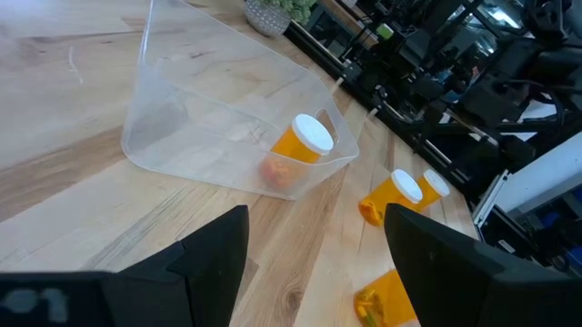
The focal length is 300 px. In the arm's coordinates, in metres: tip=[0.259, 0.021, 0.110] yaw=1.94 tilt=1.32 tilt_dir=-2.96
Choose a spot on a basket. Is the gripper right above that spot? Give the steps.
Basket: at (209, 100)
Where the gripper would land: below the picture
Gap right in the picture ≈ -0.048 m
Gap up in the picture ≈ 0.234 m
Picture right, in the arm's axes = (cos(yaw), sin(yaw)) = (cos(1.94), sin(1.94)) = (-0.361, 0.933)
Picture up, in the arm's axes = (-sin(yaw), cos(yaw)) = (-0.933, -0.361)
Move = gap right · picture right + gap up · picture up = -0.048 · (-0.361, 0.933) + 0.234 · (-0.933, -0.361) = (-0.201, -0.129) m
Target = tip + move = (0.259, 0.021) + (-0.201, -0.129) = (0.058, -0.108) m
Length of the move = √((-0.201)² + (-0.129)²) = 0.239 m
Lined up (within 0.02 m)? 0.239 ≥ 0.02, so no
